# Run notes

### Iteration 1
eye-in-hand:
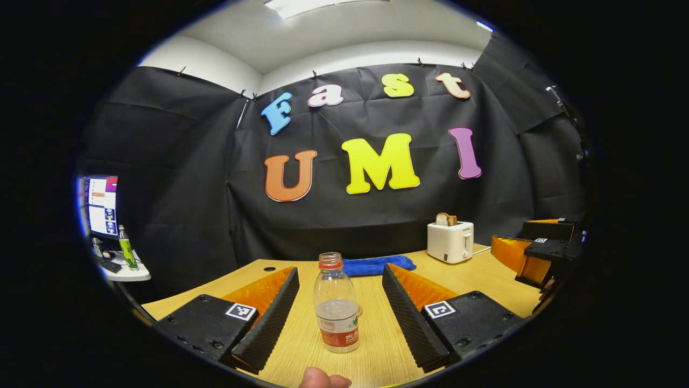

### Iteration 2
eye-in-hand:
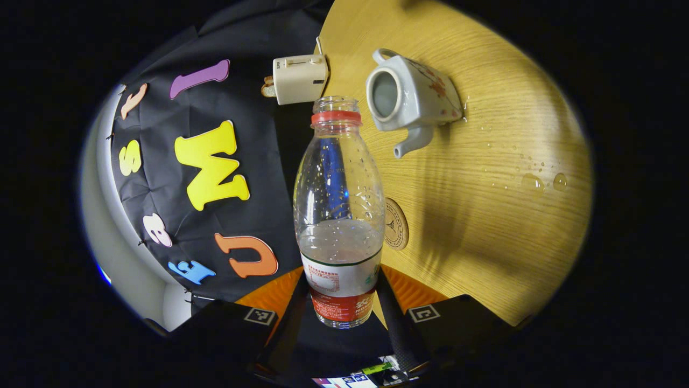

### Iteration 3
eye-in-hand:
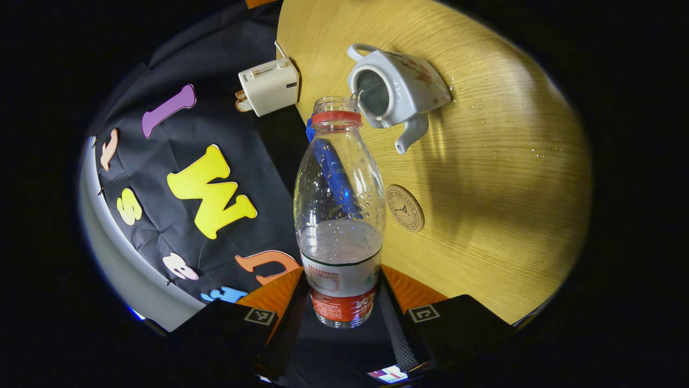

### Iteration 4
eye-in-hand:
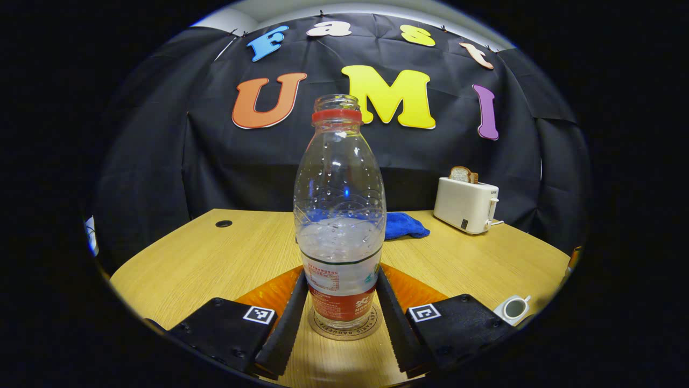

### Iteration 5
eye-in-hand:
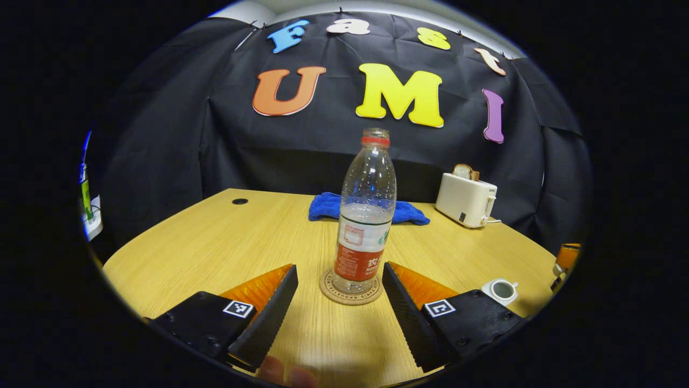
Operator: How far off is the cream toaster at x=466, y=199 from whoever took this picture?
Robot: 41.0 cm
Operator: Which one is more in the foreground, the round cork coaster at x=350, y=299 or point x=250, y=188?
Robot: The round cork coaster at x=350, y=299
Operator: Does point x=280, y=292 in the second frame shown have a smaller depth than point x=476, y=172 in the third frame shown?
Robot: Yes
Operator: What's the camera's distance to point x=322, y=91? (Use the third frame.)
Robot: 32.9 cm
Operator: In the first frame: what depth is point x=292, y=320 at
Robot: 26.7 cm
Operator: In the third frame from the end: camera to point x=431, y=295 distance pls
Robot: 8.2 cm
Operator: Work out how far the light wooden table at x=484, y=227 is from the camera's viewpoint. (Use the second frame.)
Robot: 12.8 cm
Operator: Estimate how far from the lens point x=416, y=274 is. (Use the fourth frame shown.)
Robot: 24.6 cm
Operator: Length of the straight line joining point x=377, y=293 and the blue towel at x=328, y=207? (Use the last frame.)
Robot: 31.0 cm
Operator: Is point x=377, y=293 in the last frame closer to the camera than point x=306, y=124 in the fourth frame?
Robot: Yes
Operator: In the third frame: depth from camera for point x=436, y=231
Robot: 25.7 cm
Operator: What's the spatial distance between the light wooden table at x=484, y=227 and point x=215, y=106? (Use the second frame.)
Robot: 85.6 cm
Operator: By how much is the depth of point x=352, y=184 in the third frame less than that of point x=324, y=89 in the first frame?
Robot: 80.0 cm
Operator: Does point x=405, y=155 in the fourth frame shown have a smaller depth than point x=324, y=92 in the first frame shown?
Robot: Yes
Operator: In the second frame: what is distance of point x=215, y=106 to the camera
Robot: 44.5 cm
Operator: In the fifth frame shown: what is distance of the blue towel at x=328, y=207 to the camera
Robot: 46.7 cm
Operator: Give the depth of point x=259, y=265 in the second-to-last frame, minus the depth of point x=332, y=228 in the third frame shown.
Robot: 16.7 cm
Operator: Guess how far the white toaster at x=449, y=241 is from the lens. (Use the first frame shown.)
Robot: 47.5 cm
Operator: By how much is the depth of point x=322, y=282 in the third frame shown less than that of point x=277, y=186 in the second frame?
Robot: 49.6 cm
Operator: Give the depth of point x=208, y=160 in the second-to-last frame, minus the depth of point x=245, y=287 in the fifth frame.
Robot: 40.0 cm
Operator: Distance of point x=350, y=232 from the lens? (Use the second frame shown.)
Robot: 9.3 cm
